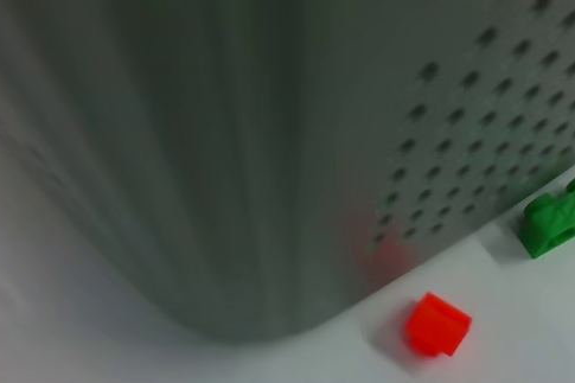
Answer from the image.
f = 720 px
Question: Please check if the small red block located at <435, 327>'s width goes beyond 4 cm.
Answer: no

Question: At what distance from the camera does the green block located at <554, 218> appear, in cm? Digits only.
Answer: 21.4

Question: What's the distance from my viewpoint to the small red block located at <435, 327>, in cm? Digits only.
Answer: 20.4

